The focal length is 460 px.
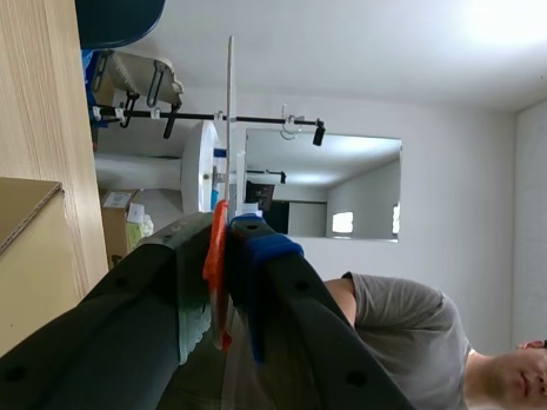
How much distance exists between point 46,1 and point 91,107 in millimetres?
1429

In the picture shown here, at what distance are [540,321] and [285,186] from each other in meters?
1.40

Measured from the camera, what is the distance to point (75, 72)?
451 mm

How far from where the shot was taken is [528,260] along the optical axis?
7.178ft

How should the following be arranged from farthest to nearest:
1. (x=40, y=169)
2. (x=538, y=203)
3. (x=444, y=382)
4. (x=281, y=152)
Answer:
(x=281, y=152), (x=538, y=203), (x=444, y=382), (x=40, y=169)

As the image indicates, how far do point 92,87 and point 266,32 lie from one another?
27.39 inches

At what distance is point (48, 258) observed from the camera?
0.546 feet

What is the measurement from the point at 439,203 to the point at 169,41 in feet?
4.87

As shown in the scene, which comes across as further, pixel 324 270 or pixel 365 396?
pixel 324 270

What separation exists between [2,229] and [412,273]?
2.33 metres

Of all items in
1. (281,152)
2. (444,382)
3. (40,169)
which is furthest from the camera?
(281,152)

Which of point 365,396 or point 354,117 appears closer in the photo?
point 365,396

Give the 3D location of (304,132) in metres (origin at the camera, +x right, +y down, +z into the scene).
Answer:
(0.138, -0.329, 2.111)

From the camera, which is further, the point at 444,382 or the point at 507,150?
the point at 507,150

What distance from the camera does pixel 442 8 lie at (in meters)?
1.50

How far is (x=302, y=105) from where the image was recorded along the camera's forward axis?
2.34 meters

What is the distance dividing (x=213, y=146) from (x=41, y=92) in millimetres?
1858

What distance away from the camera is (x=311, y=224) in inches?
98.39

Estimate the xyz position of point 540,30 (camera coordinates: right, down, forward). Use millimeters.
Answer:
(915, -599, 1585)

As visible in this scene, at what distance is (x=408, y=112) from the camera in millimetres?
2337

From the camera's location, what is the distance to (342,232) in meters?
2.50

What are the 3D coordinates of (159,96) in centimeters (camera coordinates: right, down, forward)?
(-50.4, -47.9, 203.2)

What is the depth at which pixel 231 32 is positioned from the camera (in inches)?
68.62
